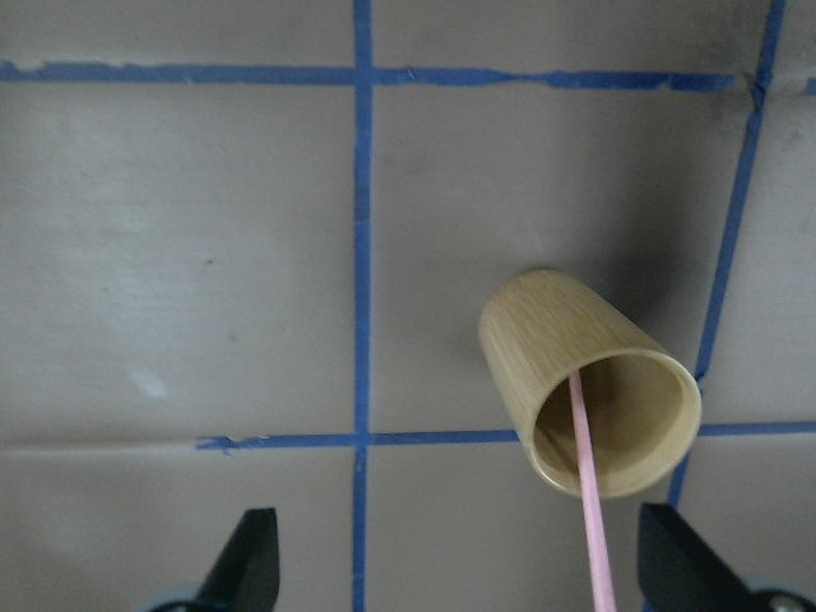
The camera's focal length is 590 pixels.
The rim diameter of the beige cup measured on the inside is 7.8 cm.
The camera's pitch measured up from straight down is 20°.
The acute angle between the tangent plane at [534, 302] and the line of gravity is 0°.
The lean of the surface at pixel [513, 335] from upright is 0°.
